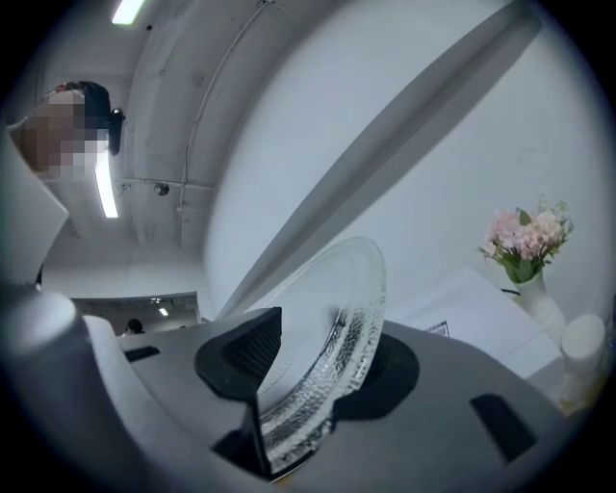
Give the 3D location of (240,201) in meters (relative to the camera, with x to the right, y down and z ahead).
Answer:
(-0.557, -0.342, 1.119)

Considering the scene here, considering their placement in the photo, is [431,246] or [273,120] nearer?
[431,246]

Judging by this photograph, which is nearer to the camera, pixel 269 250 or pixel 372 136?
pixel 372 136

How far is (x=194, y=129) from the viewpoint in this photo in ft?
3.744

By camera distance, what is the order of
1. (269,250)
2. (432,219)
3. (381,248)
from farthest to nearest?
(269,250) → (381,248) → (432,219)

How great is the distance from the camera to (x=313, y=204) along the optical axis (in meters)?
0.676

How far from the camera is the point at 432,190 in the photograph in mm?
410

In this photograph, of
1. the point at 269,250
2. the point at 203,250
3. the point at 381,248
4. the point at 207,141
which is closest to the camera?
the point at 381,248

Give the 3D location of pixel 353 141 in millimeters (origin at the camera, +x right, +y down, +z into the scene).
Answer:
(167, -366, 447)

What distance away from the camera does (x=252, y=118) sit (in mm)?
1076

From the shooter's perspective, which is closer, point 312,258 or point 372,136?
point 372,136

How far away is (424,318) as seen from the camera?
0.411 m

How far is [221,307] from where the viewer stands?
1639 mm

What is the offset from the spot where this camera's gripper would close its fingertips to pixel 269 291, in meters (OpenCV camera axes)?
(-0.292, 0.334, 1.005)

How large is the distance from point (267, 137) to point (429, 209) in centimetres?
104.0

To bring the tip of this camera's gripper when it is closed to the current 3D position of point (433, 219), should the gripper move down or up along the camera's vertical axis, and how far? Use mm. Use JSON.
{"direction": "up", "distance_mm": 137}

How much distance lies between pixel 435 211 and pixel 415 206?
7.5cm

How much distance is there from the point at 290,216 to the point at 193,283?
9.706ft

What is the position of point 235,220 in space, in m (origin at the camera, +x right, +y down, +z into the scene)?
(-0.631, -0.201, 1.191)

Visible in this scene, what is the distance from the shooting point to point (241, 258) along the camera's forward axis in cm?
110.0

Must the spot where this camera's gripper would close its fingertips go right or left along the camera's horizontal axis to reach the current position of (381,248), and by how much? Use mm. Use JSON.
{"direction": "right", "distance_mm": 307}

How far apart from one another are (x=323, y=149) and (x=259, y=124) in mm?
854

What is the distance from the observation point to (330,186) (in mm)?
616

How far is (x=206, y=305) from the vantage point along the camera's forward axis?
232.2 cm

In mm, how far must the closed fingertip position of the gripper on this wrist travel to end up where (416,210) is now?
565

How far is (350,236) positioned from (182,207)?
8.367 ft

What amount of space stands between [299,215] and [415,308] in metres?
0.636
